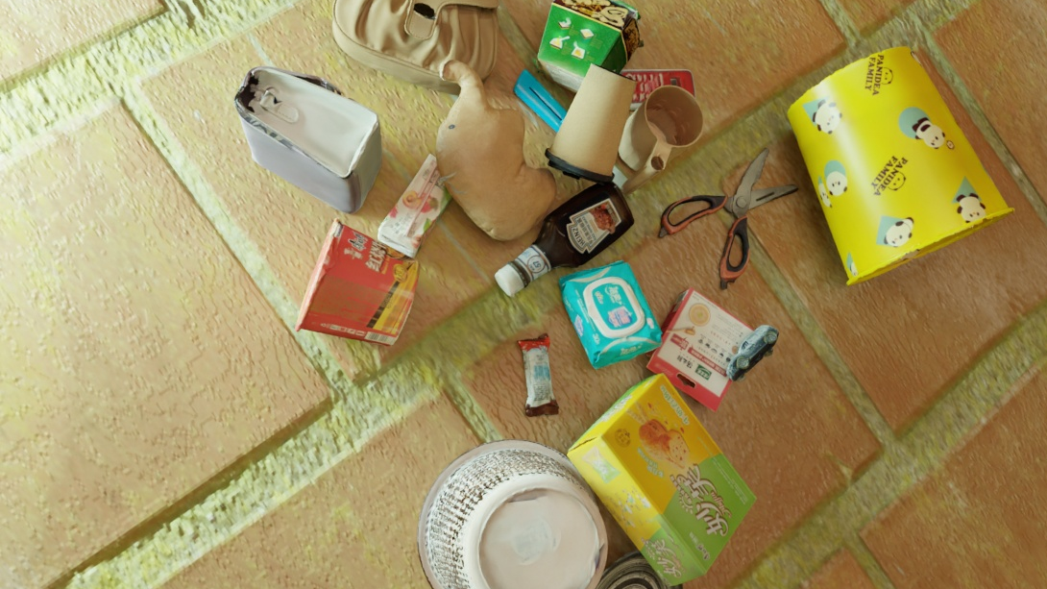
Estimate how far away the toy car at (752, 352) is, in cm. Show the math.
Opposite edges: (726, 375), (777, 329)
Physical size ≈ 8.8 cm
Size in pixels = √((777 - 726)² + (375 - 329)²) = 69 px
Focal length ≈ 880 px
Distance = focal length × physical size / size in pixels = 880 × 8.8 / 69 = 112.2 cm
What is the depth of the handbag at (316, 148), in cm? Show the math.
Opposite edges: (236, 91), (379, 172)
Physical size ≈ 18.5 cm
Size in pixels = √((379 - 236)² + (172 - 91)²) = 164 px
Distance = focal length × physical size / size in pixels = 880 × 18.5 / 164 = 99.3 cm
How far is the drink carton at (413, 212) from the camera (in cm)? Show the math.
Opposite edges: (434, 155), (380, 242)
Physical size ≈ 12.6 cm
Size in pixels = √((434 - 380)² + (242 - 155)²) = 102 px
Distance = focal length × physical size / size in pixels = 880 × 12.6 / 102 = 108.7 cm
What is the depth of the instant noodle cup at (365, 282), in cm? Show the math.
Opposite edges: (338, 219), (297, 329)
Physical size ≈ 13.6 cm
Size in pixels = √((338 - 297)² + (329 - 219)²) = 117 px
Distance = focal length × physical size / size in pixels = 880 × 13.6 / 117 = 102.3 cm
